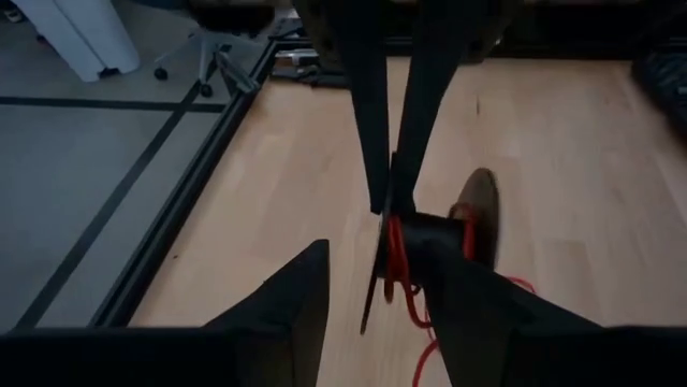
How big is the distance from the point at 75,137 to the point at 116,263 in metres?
0.931

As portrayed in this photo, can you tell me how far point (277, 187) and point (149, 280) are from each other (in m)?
0.152

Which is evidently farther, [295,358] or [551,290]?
[551,290]

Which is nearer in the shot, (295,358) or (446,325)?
(295,358)

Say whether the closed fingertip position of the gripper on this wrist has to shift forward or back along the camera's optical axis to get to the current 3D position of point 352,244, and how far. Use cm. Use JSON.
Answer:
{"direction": "forward", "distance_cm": 21.8}

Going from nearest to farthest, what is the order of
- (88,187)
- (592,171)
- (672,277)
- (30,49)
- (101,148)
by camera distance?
(672,277) < (592,171) < (88,187) < (101,148) < (30,49)

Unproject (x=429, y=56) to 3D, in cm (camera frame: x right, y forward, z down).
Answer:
(2.6, 10.9, -4.4)

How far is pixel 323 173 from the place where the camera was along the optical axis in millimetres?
388

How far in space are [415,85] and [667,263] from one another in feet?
1.029

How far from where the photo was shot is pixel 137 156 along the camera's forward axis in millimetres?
1620

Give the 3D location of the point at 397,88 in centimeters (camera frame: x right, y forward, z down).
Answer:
(7.0, 47.1, -14.6)

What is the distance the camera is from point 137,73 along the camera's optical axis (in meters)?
2.092

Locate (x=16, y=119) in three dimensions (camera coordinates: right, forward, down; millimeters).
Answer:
(-1830, 1913, -425)

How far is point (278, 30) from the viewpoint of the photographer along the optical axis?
561mm

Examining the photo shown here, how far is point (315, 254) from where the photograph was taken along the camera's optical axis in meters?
0.091

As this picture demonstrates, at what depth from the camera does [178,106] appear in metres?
1.831

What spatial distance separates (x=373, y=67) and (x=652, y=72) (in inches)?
18.51

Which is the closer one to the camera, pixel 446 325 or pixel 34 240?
pixel 446 325

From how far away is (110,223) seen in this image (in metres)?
1.386

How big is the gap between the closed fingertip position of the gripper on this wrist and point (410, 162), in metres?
0.033

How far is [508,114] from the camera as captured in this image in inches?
16.42

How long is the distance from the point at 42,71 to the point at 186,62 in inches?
39.46

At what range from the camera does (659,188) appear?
0.330 m

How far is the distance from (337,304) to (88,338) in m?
0.270

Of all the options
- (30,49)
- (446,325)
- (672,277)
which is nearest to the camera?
(446,325)

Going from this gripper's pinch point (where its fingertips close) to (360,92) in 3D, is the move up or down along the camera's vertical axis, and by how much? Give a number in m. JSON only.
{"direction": "up", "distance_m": 0.053}

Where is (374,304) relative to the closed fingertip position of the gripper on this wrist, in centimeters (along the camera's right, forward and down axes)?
(1.4, 18.0, 7.1)
